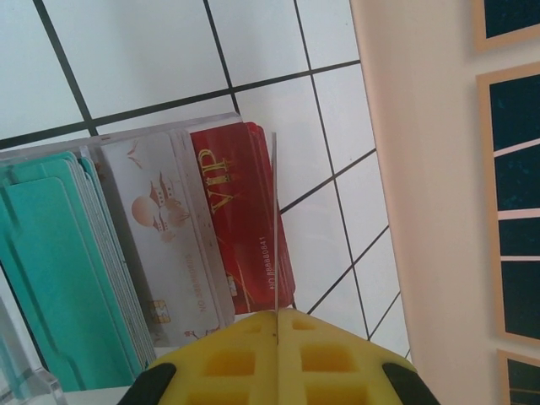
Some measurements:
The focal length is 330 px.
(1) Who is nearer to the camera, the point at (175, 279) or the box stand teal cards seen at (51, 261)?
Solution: The closer one is the box stand teal cards seen at (51, 261).
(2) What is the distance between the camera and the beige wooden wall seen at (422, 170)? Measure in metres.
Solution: I'd say 0.400 meters.
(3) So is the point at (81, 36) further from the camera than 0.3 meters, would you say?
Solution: no
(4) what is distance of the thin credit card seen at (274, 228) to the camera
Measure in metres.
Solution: Roughly 0.151 meters from the viewpoint.
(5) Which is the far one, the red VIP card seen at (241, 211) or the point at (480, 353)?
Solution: The point at (480, 353).
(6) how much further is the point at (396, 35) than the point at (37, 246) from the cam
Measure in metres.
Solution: 0.248 meters, approximately.
